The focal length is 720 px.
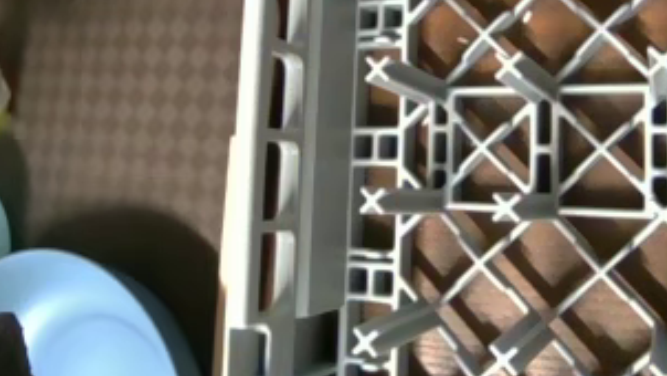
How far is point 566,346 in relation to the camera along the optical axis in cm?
32.9

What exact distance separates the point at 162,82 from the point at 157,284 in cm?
12.0

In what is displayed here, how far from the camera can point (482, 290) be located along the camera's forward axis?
0.346 meters

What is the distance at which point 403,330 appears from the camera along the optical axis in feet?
1.038

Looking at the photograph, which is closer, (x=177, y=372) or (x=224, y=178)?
(x=177, y=372)

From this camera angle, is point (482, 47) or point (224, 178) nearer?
point (482, 47)

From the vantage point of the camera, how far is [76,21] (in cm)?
47.1

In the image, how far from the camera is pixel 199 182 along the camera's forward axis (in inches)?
16.67

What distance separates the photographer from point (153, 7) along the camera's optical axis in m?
0.442

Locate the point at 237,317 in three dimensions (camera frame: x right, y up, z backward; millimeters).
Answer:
(-38, -51, -297)

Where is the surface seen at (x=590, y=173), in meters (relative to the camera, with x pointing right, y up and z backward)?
(0.116, 0.007, -0.321)

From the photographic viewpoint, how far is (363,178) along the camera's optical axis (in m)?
0.369

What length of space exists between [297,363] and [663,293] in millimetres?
166

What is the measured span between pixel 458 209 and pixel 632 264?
0.267 ft

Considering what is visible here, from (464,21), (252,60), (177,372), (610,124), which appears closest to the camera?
(252,60)

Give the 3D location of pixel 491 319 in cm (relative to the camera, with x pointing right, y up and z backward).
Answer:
(7.5, -6.1, -34.5)

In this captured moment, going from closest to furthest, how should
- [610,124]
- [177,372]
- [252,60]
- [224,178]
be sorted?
[252,60] < [610,124] < [177,372] < [224,178]

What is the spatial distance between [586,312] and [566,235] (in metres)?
0.036

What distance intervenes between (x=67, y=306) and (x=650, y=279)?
1.067 ft

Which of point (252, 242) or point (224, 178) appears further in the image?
point (224, 178)

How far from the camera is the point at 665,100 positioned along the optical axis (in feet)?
0.996

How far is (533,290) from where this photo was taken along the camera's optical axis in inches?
13.26

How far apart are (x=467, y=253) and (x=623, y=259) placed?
70 mm
